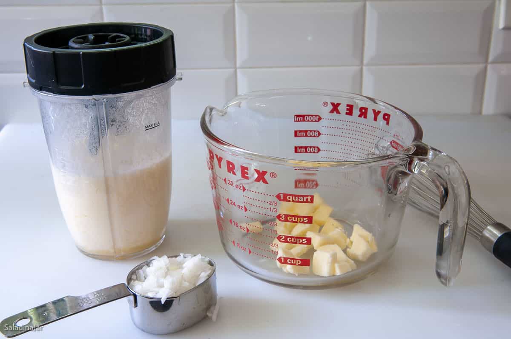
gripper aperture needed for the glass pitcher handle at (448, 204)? 20 mm
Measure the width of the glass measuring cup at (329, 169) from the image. 144 mm
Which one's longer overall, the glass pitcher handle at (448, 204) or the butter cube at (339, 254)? The glass pitcher handle
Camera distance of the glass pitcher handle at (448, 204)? 528 mm
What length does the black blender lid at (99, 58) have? 102 mm
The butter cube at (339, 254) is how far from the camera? 565 mm
